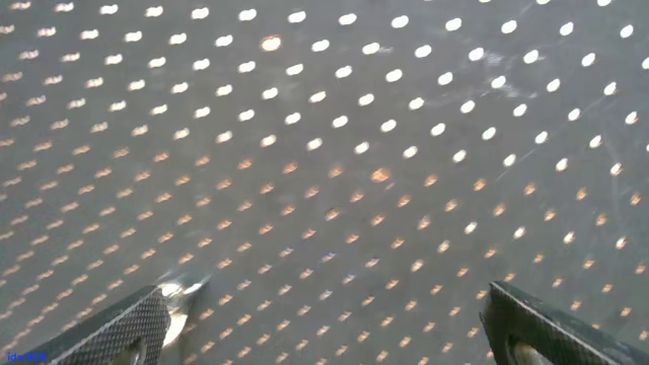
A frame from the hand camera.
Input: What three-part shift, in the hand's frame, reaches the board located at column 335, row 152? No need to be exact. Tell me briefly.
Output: It's 0.01 m to the right, 0.01 m up and 0.11 m forward.
